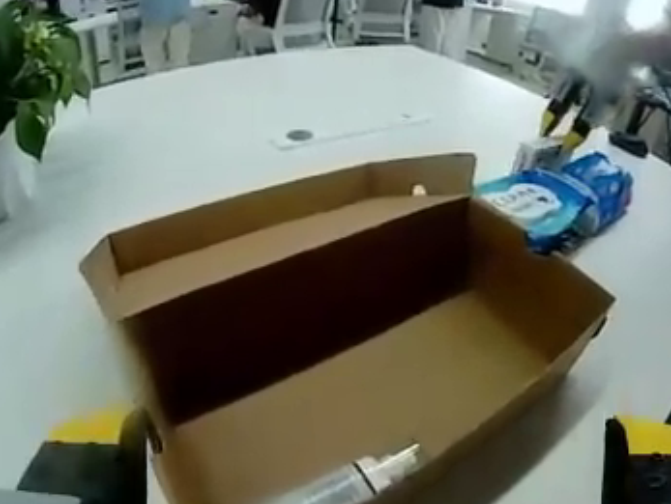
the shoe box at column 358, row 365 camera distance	0.301 m
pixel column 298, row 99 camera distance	0.751 m
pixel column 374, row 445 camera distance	0.249 m
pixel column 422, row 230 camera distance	0.318 m
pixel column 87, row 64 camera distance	2.412 m
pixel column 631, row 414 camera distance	0.251 m
